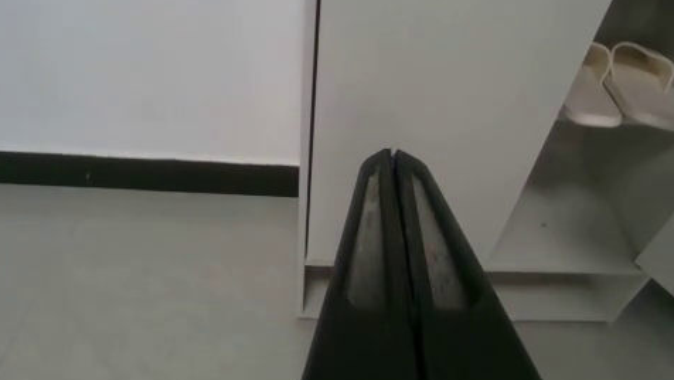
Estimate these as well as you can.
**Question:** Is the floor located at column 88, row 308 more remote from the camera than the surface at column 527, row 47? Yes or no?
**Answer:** Yes

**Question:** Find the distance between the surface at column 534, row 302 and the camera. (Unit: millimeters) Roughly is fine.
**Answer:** The surface at column 534, row 302 appears at a camera distance of 791mm.

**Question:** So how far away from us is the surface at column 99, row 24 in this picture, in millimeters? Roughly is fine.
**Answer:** The surface at column 99, row 24 sits 707mm from the camera.

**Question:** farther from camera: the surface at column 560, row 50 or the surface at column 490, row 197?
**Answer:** Comparing the surface at column 560, row 50 with the surface at column 490, row 197, the object at greater depth is the surface at column 490, row 197.

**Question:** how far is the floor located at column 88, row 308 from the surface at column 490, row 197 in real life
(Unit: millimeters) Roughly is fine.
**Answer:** Straight-line distance, the surface at column 490, row 197 to the floor located at column 88, row 308: 628mm.

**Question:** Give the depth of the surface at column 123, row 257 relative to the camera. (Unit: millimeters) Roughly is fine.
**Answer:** The depth of the surface at column 123, row 257 is 809mm.

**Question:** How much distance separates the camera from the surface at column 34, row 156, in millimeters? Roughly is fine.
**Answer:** The range from the camera to the surface at column 34, row 156 is 864mm.

